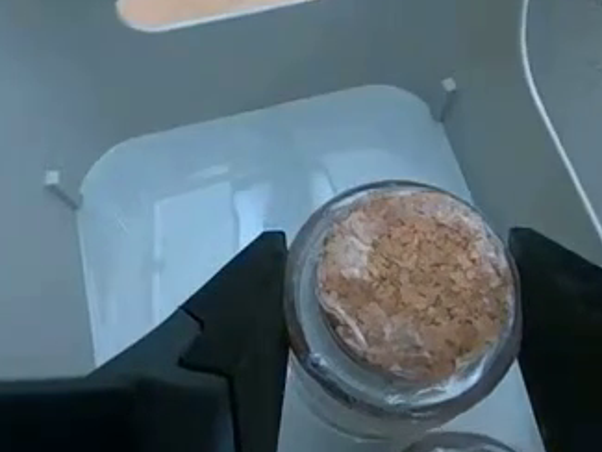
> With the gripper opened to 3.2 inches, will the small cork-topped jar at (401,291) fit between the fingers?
Yep
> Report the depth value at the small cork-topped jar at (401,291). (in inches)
3
